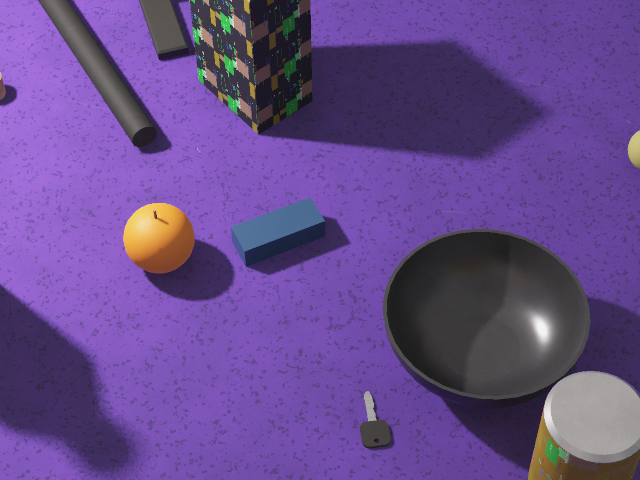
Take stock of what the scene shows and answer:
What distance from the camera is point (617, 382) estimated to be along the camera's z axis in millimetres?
977

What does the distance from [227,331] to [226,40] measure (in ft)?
0.86

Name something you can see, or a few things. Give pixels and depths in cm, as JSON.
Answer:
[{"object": "key", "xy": [373, 427], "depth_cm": 107.9}]

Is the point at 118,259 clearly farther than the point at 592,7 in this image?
No

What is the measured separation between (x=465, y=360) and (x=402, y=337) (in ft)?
0.18

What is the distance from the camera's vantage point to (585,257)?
1.18 m

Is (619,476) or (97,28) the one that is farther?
(97,28)

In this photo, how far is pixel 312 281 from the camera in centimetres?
116.9

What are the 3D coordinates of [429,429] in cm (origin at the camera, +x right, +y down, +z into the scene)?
(8.6, 14.9, 108.0)

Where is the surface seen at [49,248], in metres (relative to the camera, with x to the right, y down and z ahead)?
(-0.234, 0.007, 1.193)

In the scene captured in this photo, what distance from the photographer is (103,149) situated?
1262 millimetres

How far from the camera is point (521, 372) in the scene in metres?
1.10

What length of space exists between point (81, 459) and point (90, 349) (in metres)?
0.10

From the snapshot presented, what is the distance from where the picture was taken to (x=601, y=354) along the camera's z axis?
1121mm

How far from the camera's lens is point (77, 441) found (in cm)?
107.6

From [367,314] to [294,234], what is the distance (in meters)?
0.10

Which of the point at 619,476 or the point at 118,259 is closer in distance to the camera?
the point at 619,476

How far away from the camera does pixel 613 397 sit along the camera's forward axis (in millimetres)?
969
